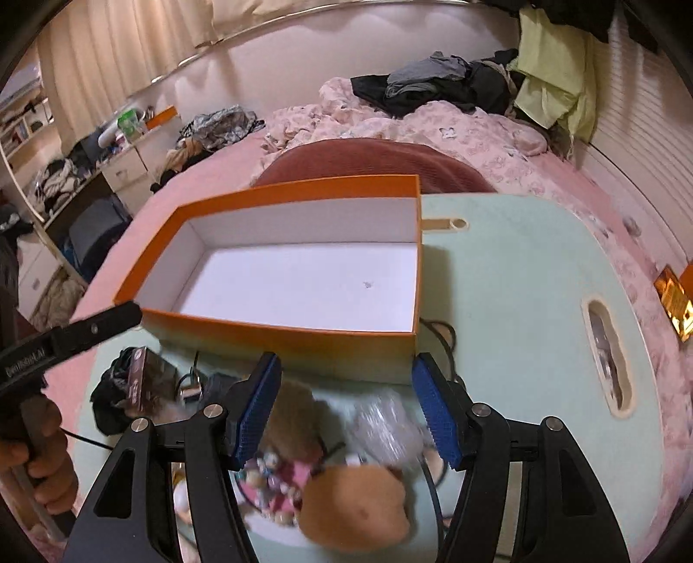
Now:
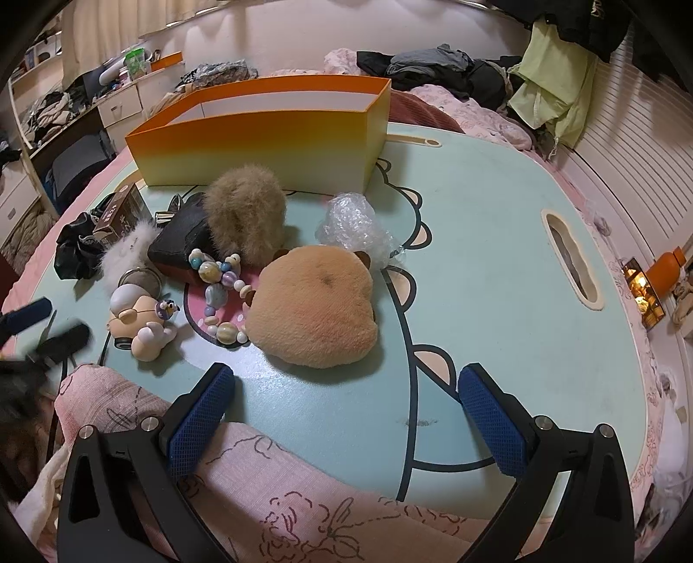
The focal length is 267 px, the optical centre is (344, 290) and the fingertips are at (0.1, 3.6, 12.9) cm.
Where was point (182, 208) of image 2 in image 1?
[205, 386]
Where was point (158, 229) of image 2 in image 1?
[188, 407]
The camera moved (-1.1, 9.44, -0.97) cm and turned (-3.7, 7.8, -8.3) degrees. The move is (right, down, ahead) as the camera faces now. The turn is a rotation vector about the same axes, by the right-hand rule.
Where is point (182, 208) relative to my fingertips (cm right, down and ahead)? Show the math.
In image 1: (205, 386)
Lens distortion: too large to triangulate
Depth by eye ≈ 13.9 cm
Right of the camera ≈ -10.1 cm
Down from the camera ≈ -5.1 cm
From the fingertips = (right, down, depth) − fingertips = (-10.1, -5.1, 13.9) − (0.1, 3.6, 12.9) = (-10.2, -8.7, 1.0) cm
Is that point where the fingertips would close? no
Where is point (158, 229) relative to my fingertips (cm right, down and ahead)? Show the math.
In image 1: (188, 407)
Lens distortion: too large to triangulate
Depth by eye ≈ 13.8 cm
Right of the camera ≈ -12.0 cm
Down from the camera ≈ -3.9 cm
From the fingertips = (right, down, depth) − fingertips = (-12.0, -3.9, 13.8) − (0.1, 3.6, 12.9) = (-12.1, -7.5, 0.9) cm
Is that point where the fingertips would close? no
